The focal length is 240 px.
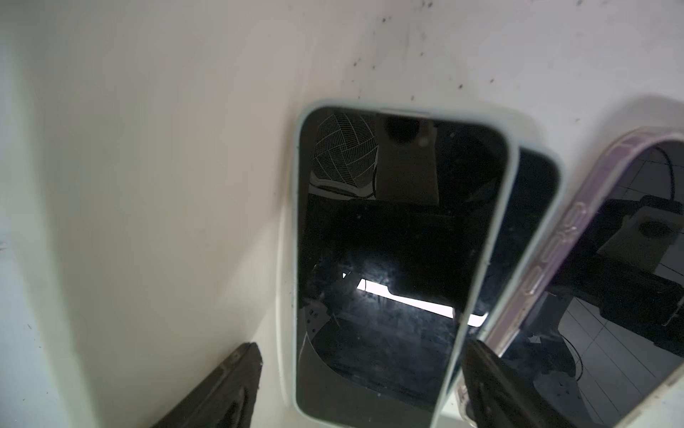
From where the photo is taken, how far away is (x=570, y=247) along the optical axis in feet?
0.31

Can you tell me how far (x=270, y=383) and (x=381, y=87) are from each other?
5.92 inches

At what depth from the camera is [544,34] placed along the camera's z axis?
7.9 centimetres

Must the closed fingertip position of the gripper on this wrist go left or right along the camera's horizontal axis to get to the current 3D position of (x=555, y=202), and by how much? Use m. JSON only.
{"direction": "right", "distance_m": 0.074}

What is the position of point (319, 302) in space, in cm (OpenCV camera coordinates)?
(-1.4, 3.7, 10.5)

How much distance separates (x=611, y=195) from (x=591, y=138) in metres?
0.02

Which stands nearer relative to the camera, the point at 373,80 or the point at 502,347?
the point at 373,80

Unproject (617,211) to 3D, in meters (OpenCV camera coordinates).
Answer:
(0.098, -0.001, 0.088)

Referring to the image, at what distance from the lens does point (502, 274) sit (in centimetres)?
9.7

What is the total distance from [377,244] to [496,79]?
6.9 centimetres

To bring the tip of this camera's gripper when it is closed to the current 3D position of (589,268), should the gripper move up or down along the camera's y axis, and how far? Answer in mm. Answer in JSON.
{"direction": "up", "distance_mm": 30}

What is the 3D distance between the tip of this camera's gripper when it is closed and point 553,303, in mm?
90

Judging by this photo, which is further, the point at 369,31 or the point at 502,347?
the point at 502,347

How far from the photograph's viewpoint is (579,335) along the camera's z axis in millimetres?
108

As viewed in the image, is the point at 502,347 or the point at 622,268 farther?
the point at 502,347

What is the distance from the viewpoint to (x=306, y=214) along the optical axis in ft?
0.30

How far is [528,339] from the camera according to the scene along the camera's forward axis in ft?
0.37

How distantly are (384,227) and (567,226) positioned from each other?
0.241ft

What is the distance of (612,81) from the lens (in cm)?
8.0

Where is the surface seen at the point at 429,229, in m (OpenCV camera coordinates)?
(0.029, 0.005, 0.089)

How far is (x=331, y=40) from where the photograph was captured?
0.284ft

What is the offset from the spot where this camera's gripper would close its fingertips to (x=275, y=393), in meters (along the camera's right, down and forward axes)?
(-0.044, 0.047, 0.043)

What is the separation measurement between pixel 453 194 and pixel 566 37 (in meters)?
0.06

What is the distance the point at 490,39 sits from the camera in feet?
0.27

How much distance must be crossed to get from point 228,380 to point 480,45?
5.20 inches
